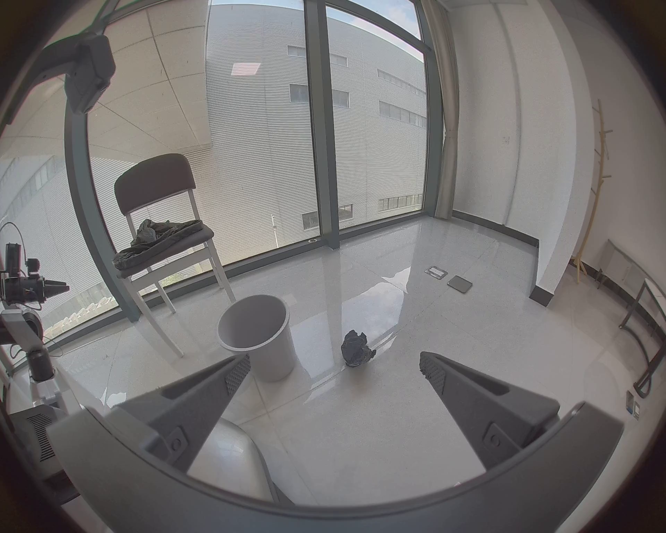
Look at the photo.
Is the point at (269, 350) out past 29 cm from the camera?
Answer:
yes
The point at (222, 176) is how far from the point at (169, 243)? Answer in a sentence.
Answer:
The point at (169, 243) and the point at (222, 176) sit about 63.9 cm from each other.
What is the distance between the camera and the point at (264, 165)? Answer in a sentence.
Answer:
The point at (264, 165) appears at a camera distance of 100.3 cm.
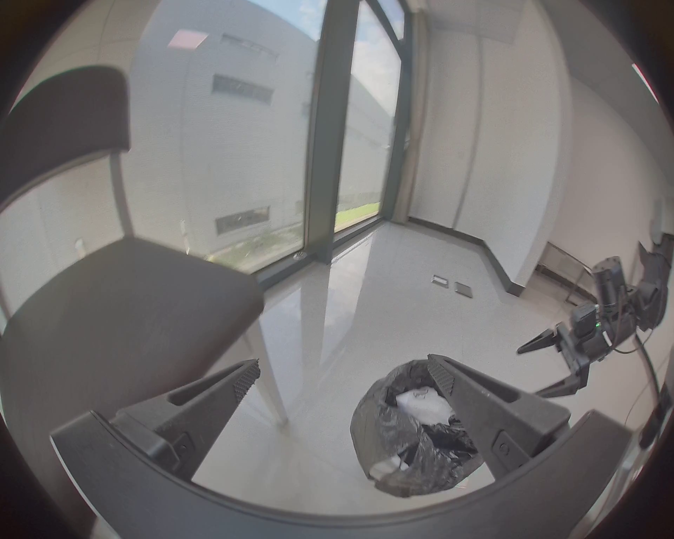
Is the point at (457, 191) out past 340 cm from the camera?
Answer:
no
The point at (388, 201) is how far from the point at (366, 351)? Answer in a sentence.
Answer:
The point at (366, 351) and the point at (388, 201) sit about 195.1 cm from each other.
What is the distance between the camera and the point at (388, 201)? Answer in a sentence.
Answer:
The point at (388, 201) appears at a camera distance of 210.3 cm.
